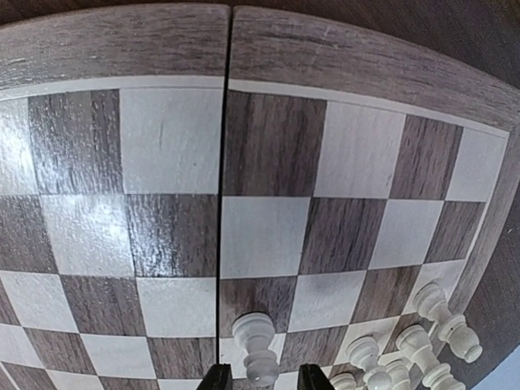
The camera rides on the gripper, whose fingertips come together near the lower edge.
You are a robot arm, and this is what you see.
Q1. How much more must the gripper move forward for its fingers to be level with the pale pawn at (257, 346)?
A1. 1.4 cm

